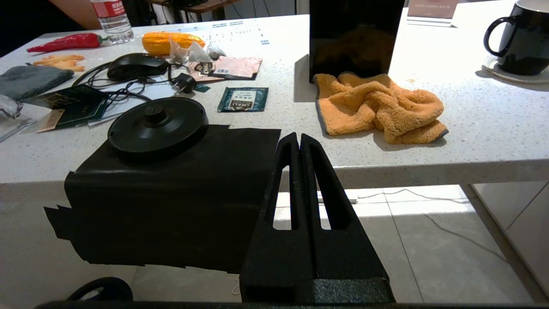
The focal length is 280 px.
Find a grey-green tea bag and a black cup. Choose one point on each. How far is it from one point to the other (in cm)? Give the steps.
Grey-green tea bag: at (245, 99), depth ≈ 44.9 cm
Black cup: at (523, 54), depth ≈ 43.3 cm
Offset across the image ≈ 44.2 cm
Depth offset = 44.9 - 43.3 = 1.6 cm
Distance = √(offset across the image² + depth offset²) = √(44.2² + 1.6²) = 44.2 cm
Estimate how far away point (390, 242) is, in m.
1.197
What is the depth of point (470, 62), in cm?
49.9
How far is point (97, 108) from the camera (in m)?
0.436
